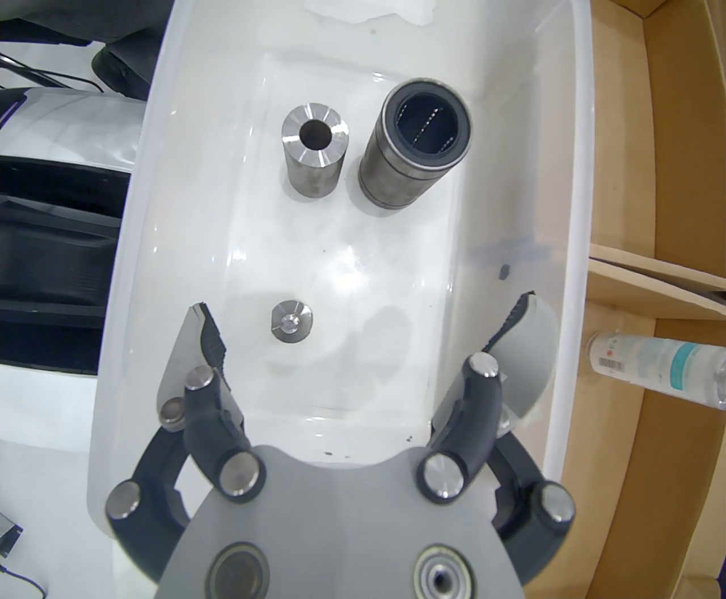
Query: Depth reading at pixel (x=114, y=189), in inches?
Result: 17in.
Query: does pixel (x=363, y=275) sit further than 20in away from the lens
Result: No.
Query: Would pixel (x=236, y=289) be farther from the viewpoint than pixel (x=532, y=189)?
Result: Yes.
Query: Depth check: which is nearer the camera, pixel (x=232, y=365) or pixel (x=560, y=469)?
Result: Pixel (x=560, y=469).
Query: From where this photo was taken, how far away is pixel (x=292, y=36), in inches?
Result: 7in.
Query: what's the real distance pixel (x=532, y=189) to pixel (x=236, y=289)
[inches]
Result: 8in.
